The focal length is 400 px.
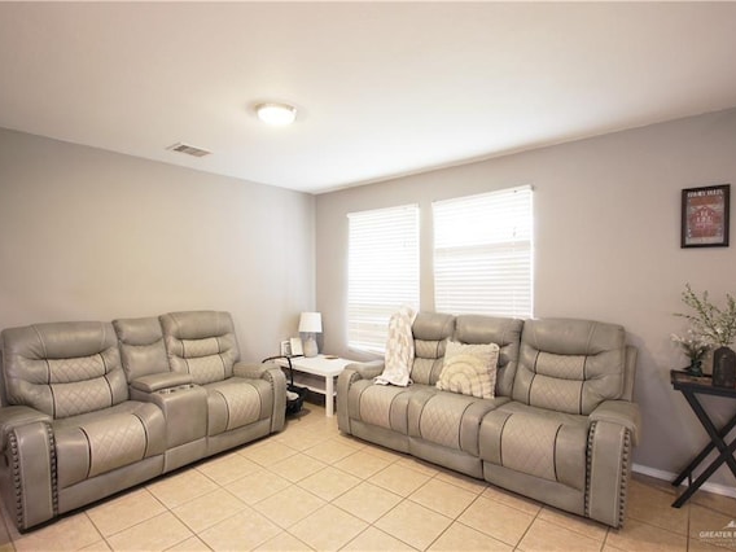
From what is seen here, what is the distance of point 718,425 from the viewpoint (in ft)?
8.85

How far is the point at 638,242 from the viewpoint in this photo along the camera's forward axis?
2.99 m

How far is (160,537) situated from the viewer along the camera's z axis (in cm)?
221

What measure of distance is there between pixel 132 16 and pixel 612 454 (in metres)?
3.20

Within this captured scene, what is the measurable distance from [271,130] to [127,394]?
93.7 inches

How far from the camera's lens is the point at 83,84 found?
7.35 ft

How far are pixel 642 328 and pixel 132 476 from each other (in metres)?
3.75

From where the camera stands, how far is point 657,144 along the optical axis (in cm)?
291

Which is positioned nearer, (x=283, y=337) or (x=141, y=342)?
(x=141, y=342)

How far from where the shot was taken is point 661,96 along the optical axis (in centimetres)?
248

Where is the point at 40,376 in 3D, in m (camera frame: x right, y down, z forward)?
(-2.30, 0.71, 2.73)

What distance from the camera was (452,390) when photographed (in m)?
3.26

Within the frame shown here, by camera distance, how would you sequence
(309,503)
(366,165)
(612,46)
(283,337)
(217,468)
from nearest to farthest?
(612,46), (309,503), (217,468), (366,165), (283,337)

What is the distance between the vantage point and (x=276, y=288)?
4.79 m

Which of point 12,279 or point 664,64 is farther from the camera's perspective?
point 12,279

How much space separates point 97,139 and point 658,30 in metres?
3.73

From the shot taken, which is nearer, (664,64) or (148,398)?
(664,64)

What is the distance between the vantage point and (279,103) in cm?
252

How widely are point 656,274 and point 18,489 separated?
4.27 m

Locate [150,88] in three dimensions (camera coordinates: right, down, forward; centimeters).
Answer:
(-128, -110, 231)

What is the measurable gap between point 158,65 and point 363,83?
109 centimetres

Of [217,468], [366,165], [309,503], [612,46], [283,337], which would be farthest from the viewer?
[283,337]

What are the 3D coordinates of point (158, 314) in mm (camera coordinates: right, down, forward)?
(-2014, 368, 3762)
